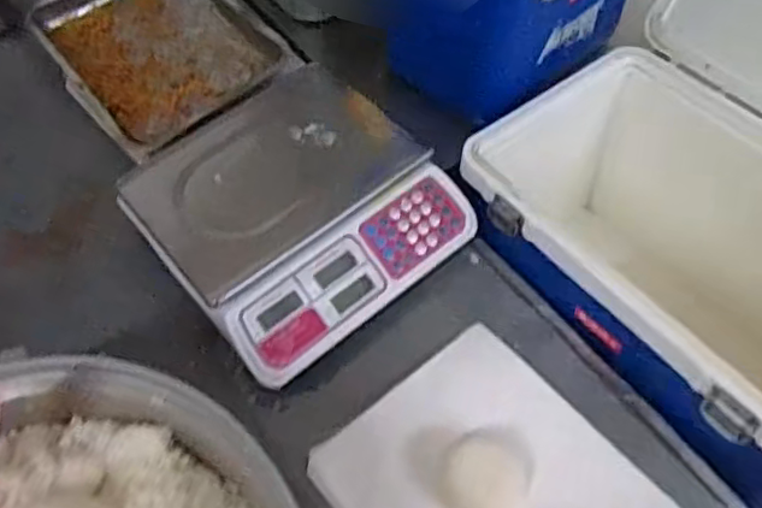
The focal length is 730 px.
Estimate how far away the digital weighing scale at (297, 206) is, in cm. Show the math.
Edge pixels: (186, 292), (400, 126)
True span ≈ 32.9 cm
Apparent span = √((400 - 186)² + (292 - 126)²) = 271 px
Distance from the camera = focal length · true span / apparent span = 730 · 32.9 / 271 = 88.6 cm
